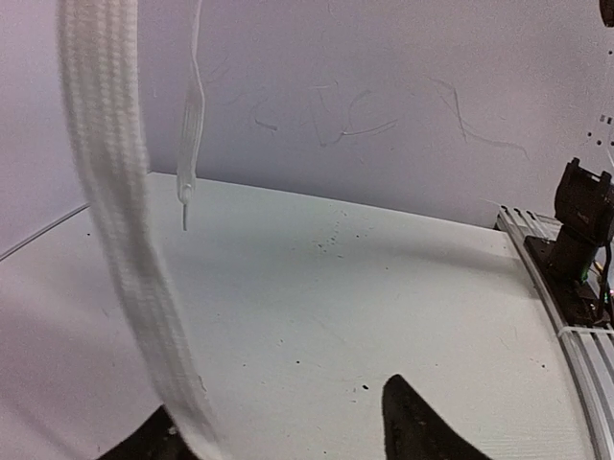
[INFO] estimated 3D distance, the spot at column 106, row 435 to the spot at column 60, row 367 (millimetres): 85
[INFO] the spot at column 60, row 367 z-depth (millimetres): 211
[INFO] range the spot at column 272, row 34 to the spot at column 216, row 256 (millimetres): 392
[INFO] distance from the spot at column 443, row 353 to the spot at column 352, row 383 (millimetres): 94
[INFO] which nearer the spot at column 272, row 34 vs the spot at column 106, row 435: spot at column 106, row 435
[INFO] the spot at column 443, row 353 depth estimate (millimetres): 262
